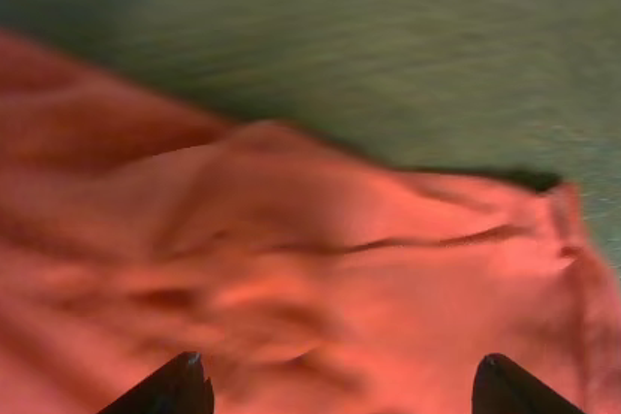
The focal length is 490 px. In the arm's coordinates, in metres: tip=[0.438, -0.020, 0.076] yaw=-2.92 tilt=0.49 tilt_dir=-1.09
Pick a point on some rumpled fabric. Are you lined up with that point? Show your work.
Rumpled fabric: at (313, 278)
Going straight down, the gripper lands at: (370, 307)
Error right in the image ≈ -0.021 m
Error up in the image ≈ 0.010 m
Image right, in the arm's axes = (cos(yaw), sin(yaw)) = (cos(-2.92), sin(-2.92)) = (-0.976, -0.220)
Image up, in the arm's axes = (-sin(yaw), cos(yaw)) = (0.220, -0.976)
Move = error right × image right + error up × image up = -0.021 × (-0.976, -0.220) + 0.010 × (0.220, -0.976) = (0.023, -0.005) m
New position = tip + move = (0.438, -0.020) + (0.023, -0.005) = (0.461, -0.025) m
Length of the move = √(0.023² + (-0.005)²) = 0.024 m
Lined up (within 0.02 m)? 0.024 ≥ 0.02, so no
